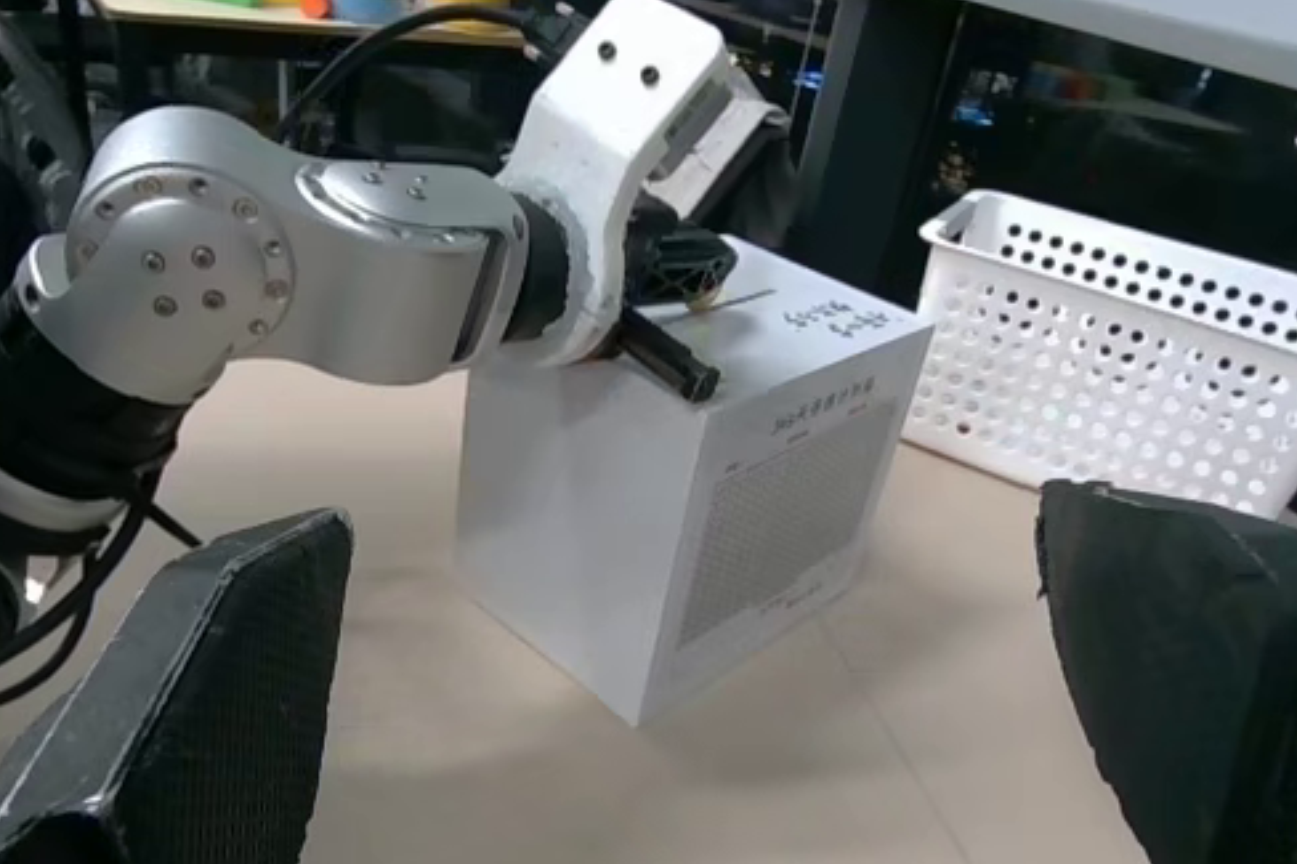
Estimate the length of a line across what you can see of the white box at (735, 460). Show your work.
True span: about 21.1 cm
Edges: (471, 590), (917, 371)
Apparent span = sqrt((917 - 471)^2 + (590 - 371)^2) = 497 px
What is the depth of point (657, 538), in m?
0.361
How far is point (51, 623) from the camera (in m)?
0.310
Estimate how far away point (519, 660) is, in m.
0.430
